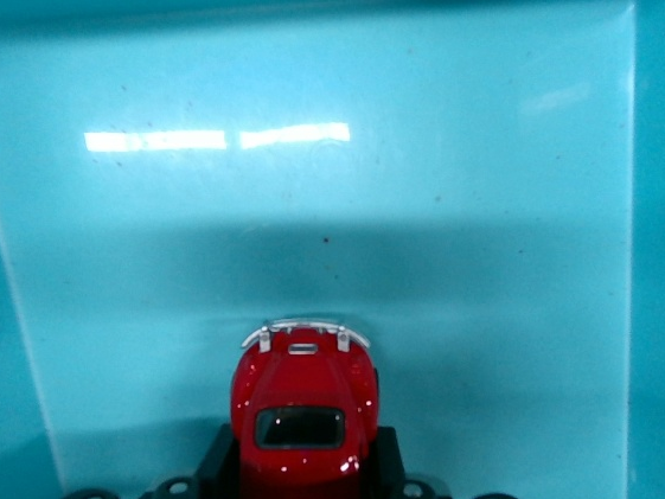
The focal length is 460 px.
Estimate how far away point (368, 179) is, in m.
0.152
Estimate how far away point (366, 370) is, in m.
0.140
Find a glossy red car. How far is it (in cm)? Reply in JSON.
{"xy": [305, 402], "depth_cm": 12.3}
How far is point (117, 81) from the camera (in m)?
0.138
